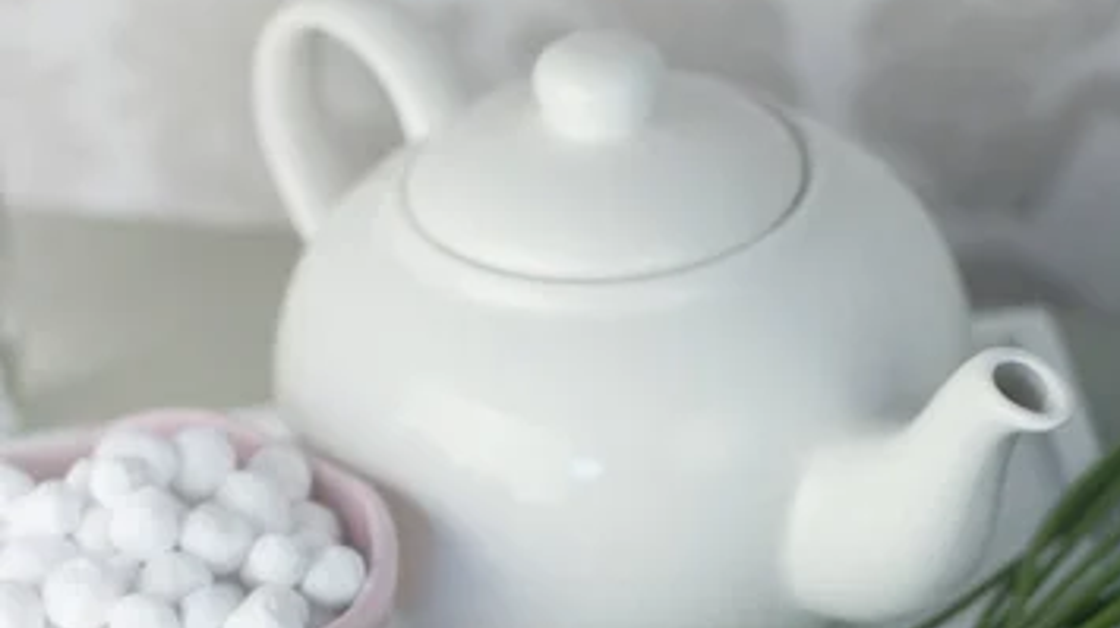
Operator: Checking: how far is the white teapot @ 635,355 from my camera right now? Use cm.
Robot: 92.5
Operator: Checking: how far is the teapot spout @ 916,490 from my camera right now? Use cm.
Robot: 91.3
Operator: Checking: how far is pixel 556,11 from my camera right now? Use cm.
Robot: 119.2
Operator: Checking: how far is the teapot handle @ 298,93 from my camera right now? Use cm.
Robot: 106.2
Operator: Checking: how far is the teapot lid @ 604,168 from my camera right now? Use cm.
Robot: 93.9
